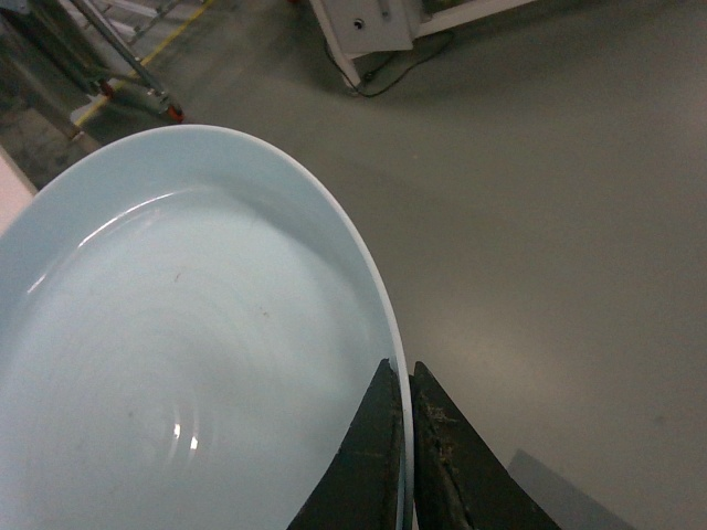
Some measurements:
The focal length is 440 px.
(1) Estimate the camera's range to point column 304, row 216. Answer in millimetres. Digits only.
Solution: 126
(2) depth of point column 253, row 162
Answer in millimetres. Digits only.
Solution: 129
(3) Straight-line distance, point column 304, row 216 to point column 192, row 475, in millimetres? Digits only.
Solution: 77
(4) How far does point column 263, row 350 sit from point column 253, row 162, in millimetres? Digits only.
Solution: 55
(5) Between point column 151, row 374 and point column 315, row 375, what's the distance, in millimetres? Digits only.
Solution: 56
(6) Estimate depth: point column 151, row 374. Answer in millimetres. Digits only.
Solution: 135
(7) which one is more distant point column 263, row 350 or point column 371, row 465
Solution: point column 263, row 350
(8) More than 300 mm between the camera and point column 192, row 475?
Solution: no
